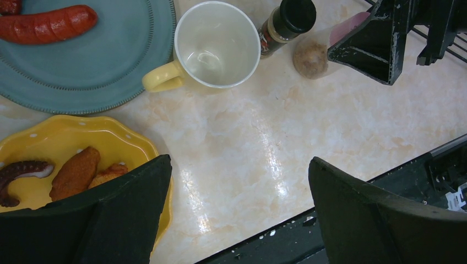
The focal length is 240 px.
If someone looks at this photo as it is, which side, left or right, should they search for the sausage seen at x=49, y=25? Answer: Left
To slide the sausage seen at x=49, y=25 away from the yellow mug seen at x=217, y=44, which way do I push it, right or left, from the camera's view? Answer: Left
